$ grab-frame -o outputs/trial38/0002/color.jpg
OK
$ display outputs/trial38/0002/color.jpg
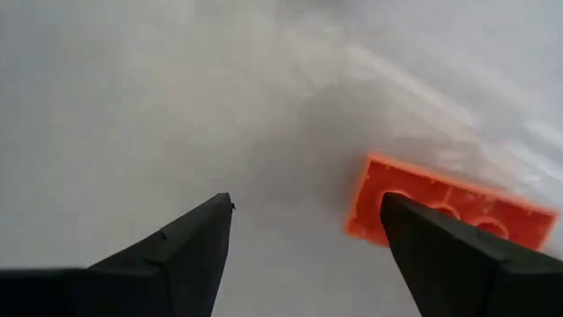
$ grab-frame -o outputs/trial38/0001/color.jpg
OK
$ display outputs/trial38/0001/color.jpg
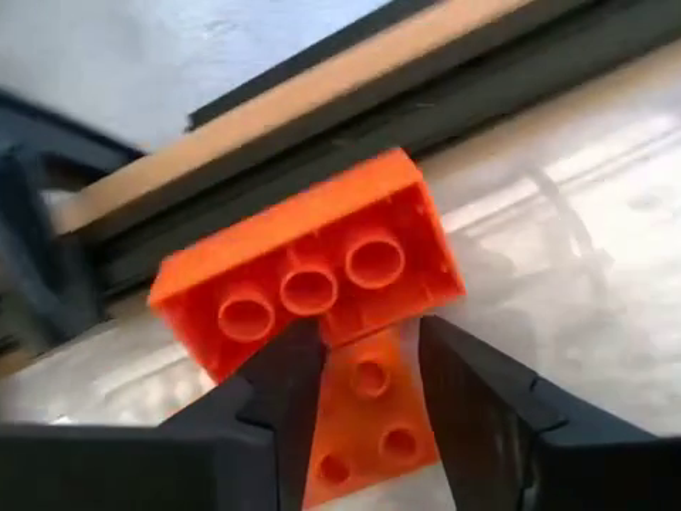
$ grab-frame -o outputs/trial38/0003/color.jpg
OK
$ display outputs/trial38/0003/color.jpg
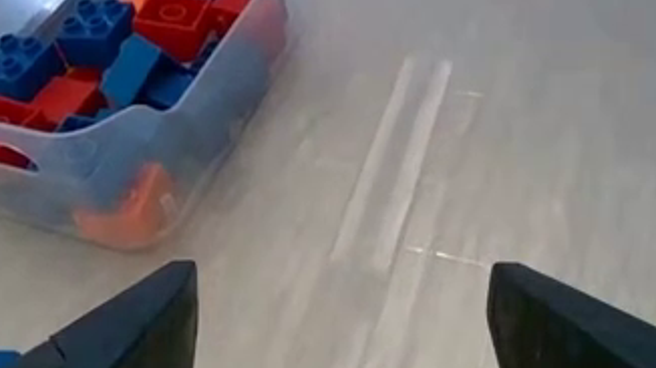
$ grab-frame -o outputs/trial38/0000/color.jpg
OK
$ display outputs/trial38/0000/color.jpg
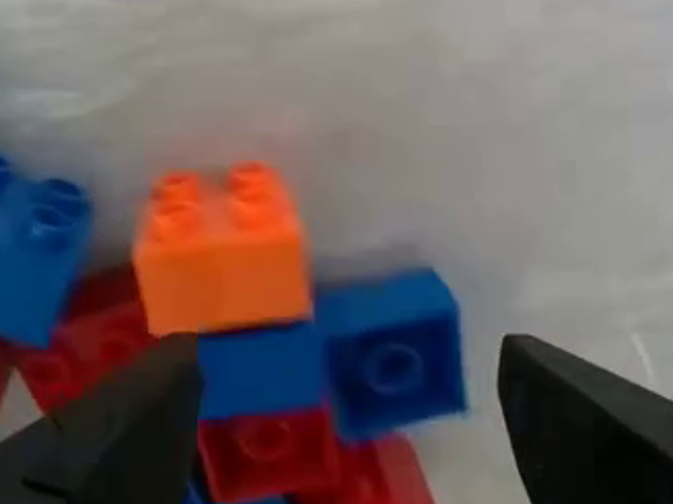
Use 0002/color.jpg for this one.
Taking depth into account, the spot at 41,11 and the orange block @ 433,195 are 212 mm apart.
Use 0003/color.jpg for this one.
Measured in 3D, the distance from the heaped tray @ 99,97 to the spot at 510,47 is 210 mm.
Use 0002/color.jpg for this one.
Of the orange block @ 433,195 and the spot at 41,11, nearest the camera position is the orange block @ 433,195.
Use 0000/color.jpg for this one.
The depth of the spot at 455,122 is 156 mm.
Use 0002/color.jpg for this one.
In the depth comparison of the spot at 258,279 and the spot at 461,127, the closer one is the spot at 461,127.
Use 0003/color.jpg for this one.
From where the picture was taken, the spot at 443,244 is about 271 mm away.
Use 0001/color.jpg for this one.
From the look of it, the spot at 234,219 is 115 mm from the camera.
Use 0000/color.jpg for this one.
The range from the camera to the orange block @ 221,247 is 116 mm.
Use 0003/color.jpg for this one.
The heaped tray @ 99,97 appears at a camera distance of 303 mm.
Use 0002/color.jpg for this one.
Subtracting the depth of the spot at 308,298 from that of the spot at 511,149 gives -29 mm.
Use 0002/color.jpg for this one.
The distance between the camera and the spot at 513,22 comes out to 110 mm.
